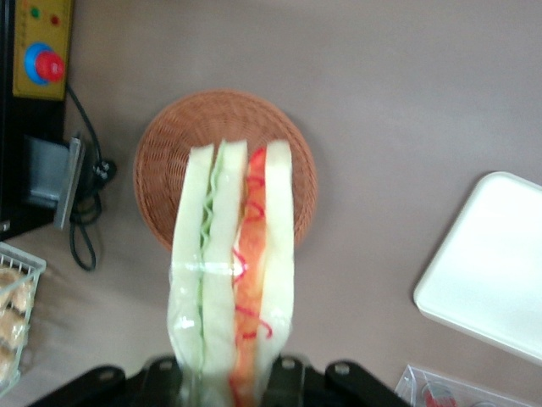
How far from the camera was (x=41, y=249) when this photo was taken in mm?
630

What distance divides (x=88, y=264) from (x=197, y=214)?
1.955ft

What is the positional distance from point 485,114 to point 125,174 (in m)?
0.590

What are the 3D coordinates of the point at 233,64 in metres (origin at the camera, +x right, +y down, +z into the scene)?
(-0.063, -0.224, 0.514)

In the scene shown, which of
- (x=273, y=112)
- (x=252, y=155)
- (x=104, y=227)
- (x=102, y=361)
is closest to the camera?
(x=252, y=155)

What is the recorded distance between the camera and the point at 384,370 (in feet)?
1.992

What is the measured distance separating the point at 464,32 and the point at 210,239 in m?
0.523

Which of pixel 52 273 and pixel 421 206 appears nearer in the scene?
pixel 421 206

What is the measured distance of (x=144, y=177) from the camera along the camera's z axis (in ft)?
1.725

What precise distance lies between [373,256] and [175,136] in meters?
0.384

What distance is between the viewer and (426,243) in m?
0.543

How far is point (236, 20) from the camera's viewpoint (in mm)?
499

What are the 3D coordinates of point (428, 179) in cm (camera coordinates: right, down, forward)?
(24.6, -4.5, 52.0)

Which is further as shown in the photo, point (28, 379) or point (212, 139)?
point (28, 379)

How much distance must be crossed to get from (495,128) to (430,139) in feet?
0.309

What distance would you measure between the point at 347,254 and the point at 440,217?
0.162m

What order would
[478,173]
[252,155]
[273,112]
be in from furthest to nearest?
[478,173], [273,112], [252,155]

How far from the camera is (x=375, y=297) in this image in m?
0.575

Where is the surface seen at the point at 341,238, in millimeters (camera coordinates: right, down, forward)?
(116, 52, 558)

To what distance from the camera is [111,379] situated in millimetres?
103

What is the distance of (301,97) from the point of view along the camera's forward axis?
0.513 metres

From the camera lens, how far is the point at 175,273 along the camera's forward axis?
12.7 cm

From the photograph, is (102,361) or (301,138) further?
(102,361)
